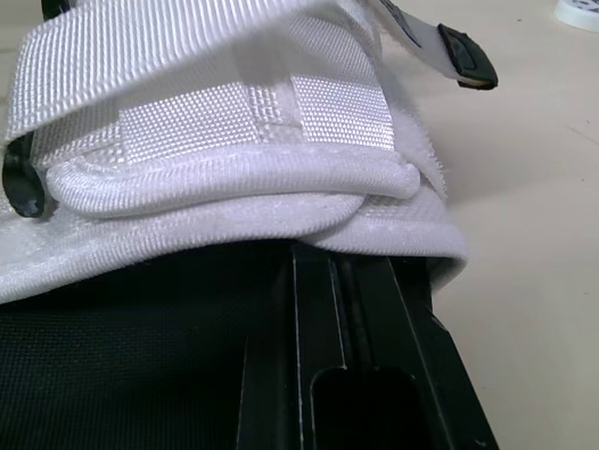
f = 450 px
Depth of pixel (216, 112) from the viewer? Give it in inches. 2.7 in.
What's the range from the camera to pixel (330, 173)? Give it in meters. 0.069 m.
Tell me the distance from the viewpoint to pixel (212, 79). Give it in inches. 2.8 in.
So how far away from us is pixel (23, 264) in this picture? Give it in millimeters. 74 mm.
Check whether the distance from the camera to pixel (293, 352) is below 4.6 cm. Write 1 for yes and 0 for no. 0
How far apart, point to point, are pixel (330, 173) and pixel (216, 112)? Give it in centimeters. 2.0 cm.
